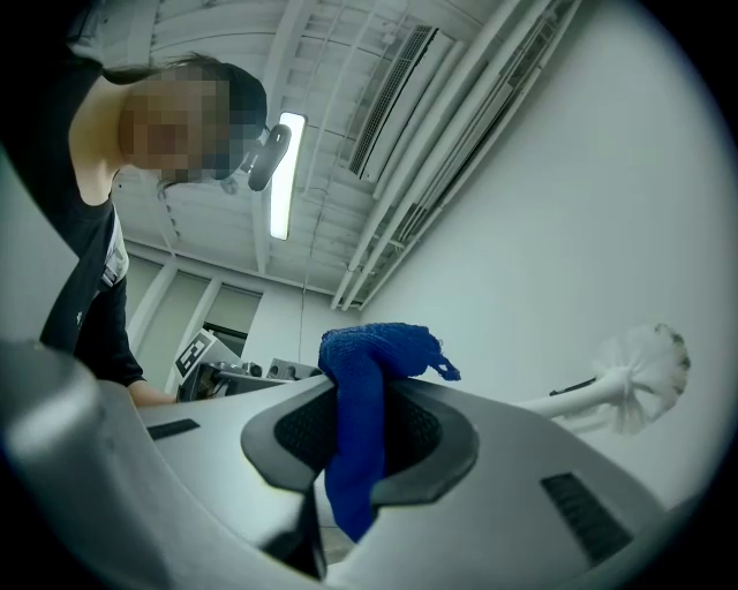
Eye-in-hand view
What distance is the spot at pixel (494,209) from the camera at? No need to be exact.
around 88 cm

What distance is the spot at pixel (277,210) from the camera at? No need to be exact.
around 142 cm

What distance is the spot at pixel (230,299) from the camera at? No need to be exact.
around 224 cm

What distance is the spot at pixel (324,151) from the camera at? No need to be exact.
around 129 cm

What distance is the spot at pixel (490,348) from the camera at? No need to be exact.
around 75 cm

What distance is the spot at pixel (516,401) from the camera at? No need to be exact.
around 54 cm

